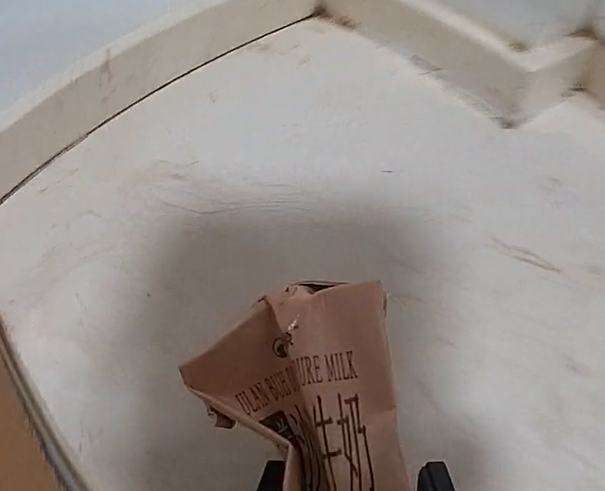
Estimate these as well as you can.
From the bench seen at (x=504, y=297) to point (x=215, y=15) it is 224 millimeters.
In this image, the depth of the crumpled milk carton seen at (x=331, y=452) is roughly 87 millimeters.
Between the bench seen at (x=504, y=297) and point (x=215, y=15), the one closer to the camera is the bench seen at (x=504, y=297).
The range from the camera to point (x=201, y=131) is 247 millimeters.
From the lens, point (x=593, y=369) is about 159 millimeters away.
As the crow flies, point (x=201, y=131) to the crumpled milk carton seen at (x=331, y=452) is 200 millimeters.
